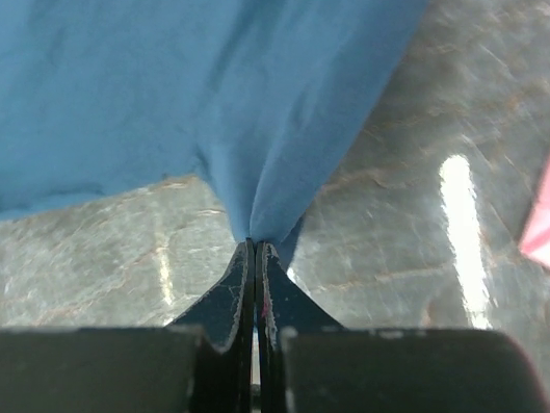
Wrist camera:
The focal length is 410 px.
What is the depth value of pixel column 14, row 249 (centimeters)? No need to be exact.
40 cm
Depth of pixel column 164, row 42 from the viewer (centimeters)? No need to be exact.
31 cm
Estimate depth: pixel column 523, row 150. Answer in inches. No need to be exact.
10 in
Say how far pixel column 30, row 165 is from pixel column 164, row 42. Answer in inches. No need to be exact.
7 in
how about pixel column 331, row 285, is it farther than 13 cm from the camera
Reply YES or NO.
YES
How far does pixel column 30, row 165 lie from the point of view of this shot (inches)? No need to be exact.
15 in
